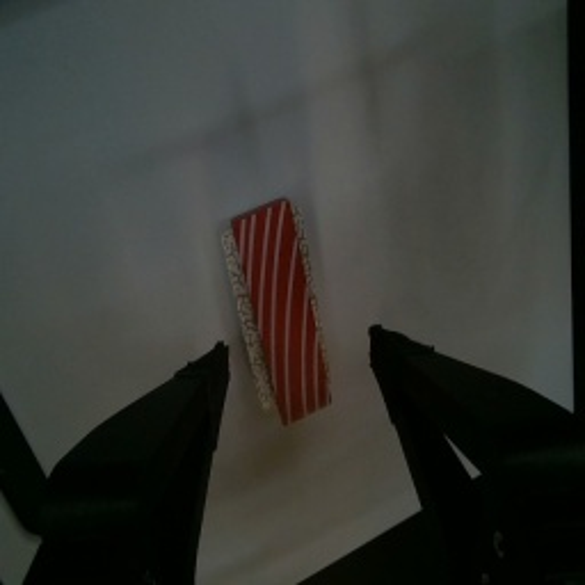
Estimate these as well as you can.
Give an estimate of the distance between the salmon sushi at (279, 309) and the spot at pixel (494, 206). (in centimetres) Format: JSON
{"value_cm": 13.3}
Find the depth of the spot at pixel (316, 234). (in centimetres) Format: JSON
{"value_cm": 18.1}
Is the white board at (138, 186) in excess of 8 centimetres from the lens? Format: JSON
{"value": true}
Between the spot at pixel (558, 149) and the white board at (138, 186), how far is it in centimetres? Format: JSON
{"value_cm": 22.4}
